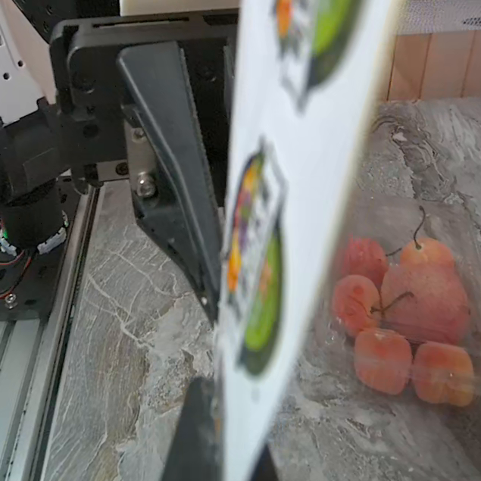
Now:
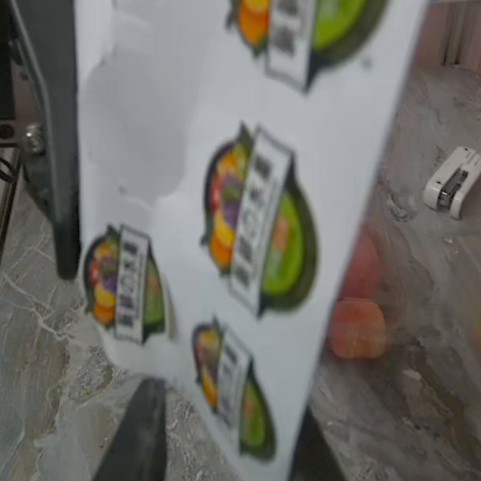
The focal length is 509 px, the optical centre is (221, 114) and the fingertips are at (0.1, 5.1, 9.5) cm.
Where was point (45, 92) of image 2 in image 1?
[177, 165]
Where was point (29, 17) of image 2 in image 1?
[146, 86]
